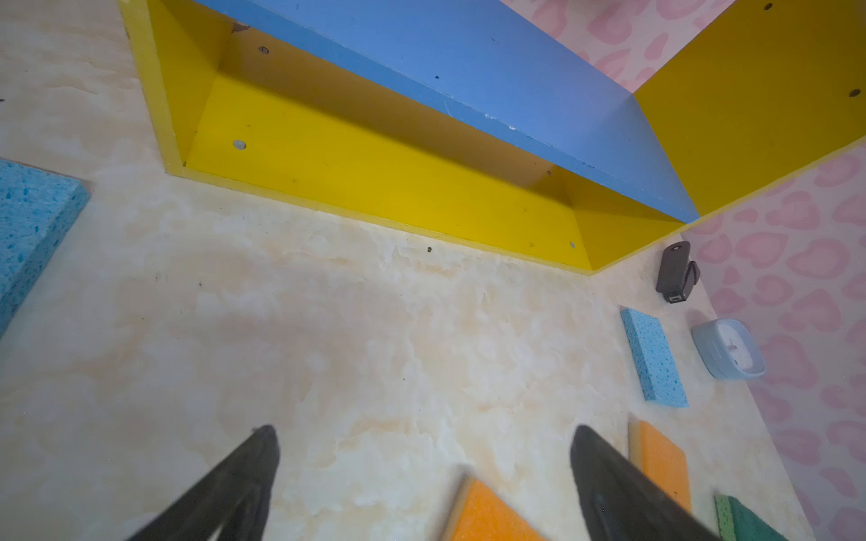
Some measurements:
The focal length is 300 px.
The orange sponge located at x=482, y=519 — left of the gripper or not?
no

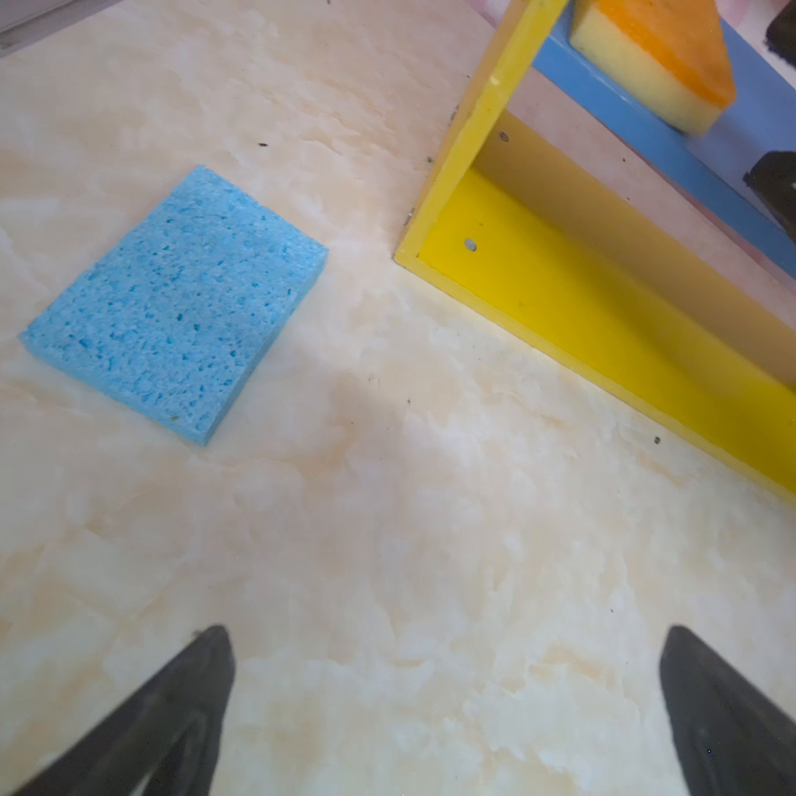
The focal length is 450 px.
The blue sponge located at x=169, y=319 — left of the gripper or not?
yes

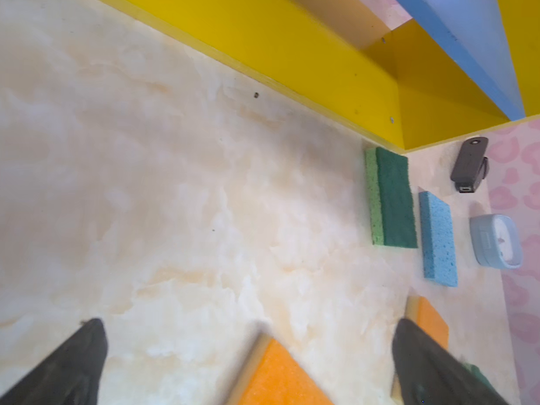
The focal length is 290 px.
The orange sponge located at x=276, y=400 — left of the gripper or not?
no

